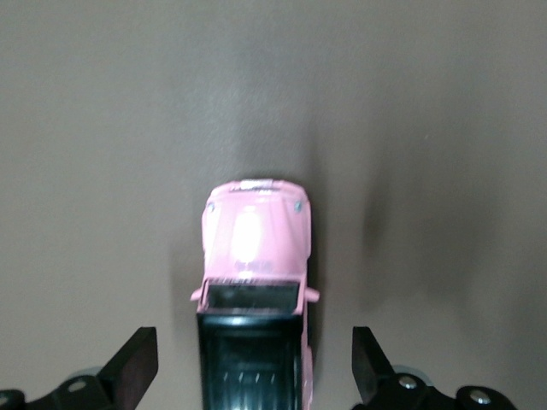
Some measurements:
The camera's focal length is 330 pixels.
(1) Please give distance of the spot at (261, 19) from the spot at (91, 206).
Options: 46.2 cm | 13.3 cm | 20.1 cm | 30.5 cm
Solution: 13.3 cm
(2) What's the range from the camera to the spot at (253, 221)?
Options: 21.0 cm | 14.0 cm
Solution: 14.0 cm
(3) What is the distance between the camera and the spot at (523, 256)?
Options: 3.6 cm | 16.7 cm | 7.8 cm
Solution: 16.7 cm
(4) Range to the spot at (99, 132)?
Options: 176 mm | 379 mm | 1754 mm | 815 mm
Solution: 176 mm
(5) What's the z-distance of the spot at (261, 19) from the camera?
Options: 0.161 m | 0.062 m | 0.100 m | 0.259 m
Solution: 0.161 m
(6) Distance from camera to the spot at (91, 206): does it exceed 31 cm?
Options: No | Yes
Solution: No
